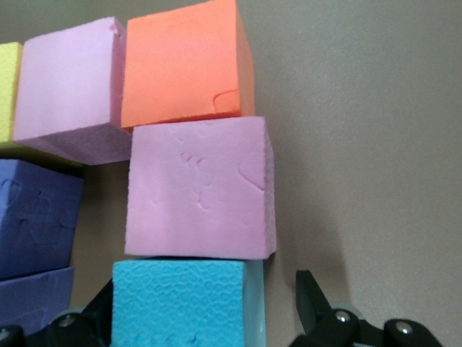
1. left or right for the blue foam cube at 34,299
left
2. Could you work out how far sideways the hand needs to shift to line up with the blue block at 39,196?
101 millimeters left
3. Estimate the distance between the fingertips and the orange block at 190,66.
approximately 116 millimeters
